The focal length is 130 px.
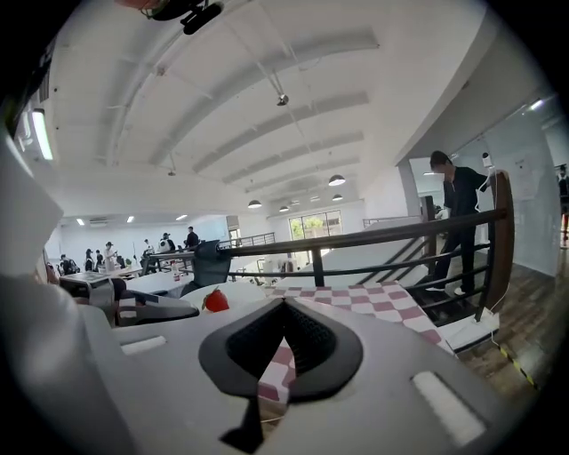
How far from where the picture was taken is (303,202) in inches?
240.31

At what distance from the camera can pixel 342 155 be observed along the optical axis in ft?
13.32

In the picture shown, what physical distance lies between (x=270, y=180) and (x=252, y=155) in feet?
5.28

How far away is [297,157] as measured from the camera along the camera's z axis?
157.97 inches

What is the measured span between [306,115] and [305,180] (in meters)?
2.92

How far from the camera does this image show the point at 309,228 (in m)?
5.94

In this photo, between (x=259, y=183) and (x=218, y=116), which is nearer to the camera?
(x=218, y=116)

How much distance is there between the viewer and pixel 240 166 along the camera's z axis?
13.608ft

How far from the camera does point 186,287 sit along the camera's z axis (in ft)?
2.78

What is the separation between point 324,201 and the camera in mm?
5817

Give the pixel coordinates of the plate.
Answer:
[239,291]

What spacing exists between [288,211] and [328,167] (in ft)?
8.52

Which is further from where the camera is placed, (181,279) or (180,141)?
(180,141)

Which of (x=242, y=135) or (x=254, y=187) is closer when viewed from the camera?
(x=242, y=135)

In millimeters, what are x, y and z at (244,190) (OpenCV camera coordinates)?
(-1691, -1693, 5461)

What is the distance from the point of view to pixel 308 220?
599.8cm

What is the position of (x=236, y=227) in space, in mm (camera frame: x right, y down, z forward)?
(-2018, -143, 5494)

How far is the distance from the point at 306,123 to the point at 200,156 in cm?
303.5
